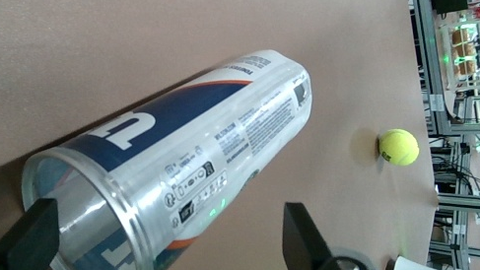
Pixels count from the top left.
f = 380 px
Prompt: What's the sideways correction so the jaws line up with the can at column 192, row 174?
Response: right by 9 mm

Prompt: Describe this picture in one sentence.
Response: A clear and blue tennis ball can lies on its side on a brownish surface between dark gripper fingers, with a yellow-green tennis ball further away and metal framing and wires in the background.

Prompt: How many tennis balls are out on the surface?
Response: Just one.

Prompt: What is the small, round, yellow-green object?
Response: It is a tennis ball.

